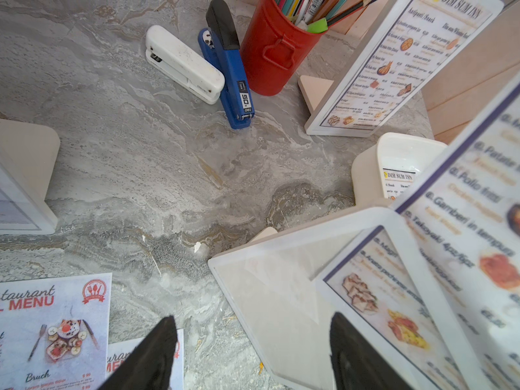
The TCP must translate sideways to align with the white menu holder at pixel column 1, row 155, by 15 centimetres to the left.
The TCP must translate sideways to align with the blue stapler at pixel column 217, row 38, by 5 centimetres to the left.
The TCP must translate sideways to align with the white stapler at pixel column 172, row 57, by 10 centimetres to the left.
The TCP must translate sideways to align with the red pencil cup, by 3 centimetres to the right.
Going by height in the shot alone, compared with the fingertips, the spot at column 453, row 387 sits lower.
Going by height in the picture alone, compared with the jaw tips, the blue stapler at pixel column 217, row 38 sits higher.
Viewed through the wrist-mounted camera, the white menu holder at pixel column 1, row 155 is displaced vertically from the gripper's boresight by 5 centimetres up.
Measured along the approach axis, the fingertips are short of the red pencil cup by 26 centimetres.
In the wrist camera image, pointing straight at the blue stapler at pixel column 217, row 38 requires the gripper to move up.
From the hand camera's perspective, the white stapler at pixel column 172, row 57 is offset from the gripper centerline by 11 centimetres up.
